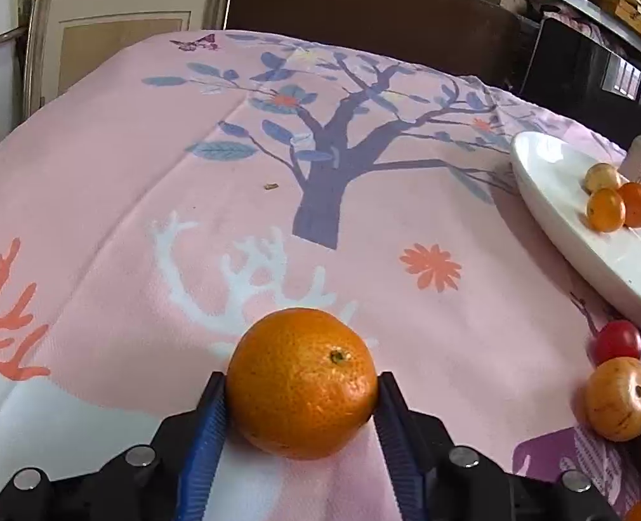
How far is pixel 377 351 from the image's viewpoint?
0.508 feet

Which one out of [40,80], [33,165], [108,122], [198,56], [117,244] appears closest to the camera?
[117,244]

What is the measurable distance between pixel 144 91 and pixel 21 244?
0.20 metres

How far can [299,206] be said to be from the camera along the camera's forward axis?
0.21m

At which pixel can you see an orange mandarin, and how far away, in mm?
(302, 381), 97 mm

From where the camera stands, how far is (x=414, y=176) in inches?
10.39

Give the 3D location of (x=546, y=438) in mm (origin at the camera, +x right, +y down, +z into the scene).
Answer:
(101, 76, 138)

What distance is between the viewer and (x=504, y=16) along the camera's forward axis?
0.90 metres

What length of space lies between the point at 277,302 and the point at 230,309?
20 millimetres

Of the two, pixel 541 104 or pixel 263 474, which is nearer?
pixel 263 474

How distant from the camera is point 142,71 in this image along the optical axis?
1.061 feet

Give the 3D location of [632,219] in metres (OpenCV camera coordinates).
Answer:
(0.308, -0.046, 0.293)

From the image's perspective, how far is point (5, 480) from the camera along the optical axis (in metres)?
0.08

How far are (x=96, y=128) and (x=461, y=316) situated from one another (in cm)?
26.0

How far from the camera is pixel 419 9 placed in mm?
914

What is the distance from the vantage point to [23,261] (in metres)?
0.14

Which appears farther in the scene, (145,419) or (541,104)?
(541,104)

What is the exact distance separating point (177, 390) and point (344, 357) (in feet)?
0.20
